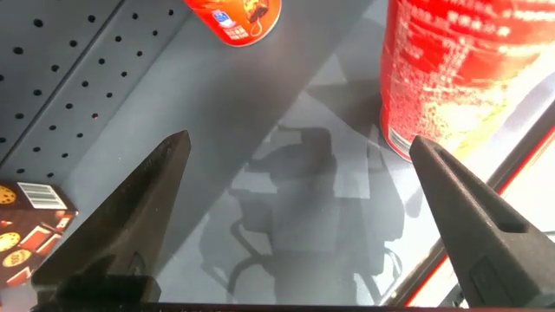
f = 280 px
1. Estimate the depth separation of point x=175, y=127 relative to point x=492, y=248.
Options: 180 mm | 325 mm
180 mm
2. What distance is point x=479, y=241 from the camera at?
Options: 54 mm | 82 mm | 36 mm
82 mm
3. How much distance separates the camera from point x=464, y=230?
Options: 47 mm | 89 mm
89 mm
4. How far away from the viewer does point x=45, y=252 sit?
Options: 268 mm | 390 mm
268 mm
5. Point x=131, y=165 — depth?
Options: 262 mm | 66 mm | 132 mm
262 mm
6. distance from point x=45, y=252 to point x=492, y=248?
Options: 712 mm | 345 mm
345 mm
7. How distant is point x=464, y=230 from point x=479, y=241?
7 mm.
